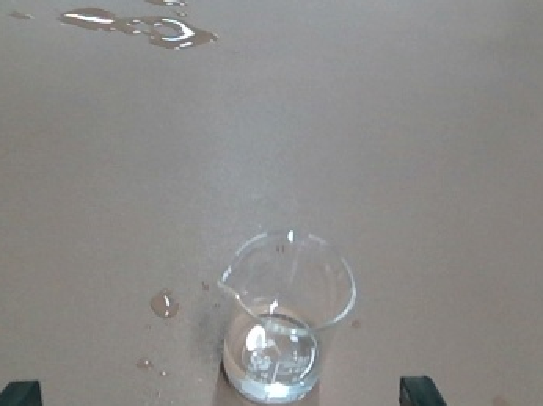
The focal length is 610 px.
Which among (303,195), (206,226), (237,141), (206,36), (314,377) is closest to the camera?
(314,377)

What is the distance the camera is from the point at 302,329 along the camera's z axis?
0.296 metres

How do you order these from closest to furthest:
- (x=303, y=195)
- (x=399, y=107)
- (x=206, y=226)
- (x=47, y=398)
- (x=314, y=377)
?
(x=47, y=398) → (x=314, y=377) → (x=206, y=226) → (x=303, y=195) → (x=399, y=107)

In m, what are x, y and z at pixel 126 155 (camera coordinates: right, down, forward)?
(-0.088, -0.029, 0.368)

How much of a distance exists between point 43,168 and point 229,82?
0.500ft

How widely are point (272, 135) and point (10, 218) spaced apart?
17.0 cm

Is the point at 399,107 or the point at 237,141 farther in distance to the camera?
the point at 399,107

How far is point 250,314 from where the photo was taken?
0.972 feet

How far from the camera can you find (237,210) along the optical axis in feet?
1.142

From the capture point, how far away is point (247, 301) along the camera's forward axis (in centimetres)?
30.5

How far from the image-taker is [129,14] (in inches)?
19.36

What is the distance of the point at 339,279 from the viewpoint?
1.057ft

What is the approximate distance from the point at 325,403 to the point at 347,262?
8.4 cm

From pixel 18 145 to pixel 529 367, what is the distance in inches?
12.08

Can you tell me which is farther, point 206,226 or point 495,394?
point 206,226

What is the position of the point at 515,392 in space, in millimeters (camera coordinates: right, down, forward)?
(113, 88, 288)

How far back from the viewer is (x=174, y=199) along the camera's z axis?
0.348 meters

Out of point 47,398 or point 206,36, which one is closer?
point 47,398

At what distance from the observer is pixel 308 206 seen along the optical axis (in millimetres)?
358

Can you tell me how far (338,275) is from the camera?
0.324 metres

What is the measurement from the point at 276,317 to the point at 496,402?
0.353 ft

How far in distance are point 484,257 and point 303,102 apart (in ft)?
0.546

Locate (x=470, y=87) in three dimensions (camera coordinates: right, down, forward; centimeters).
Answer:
(15.8, -9.3, 48.1)
